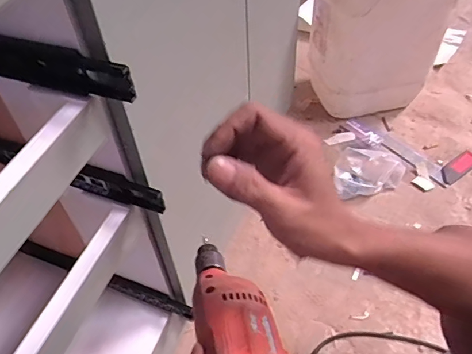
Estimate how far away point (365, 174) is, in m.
0.961
